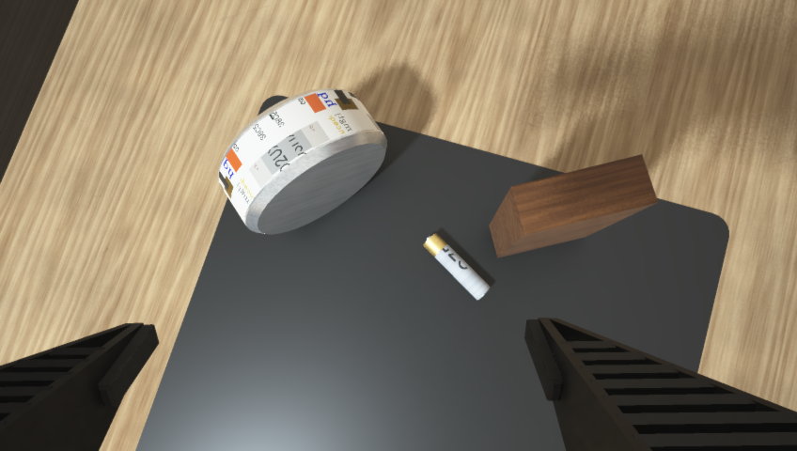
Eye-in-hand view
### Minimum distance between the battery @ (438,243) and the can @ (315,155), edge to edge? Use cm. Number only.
4.7

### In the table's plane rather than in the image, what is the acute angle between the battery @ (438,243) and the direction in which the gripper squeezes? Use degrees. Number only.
47

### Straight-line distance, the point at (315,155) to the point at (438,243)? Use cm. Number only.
9.5

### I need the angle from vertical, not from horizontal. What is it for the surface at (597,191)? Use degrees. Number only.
90

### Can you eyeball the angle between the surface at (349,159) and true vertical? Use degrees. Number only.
0

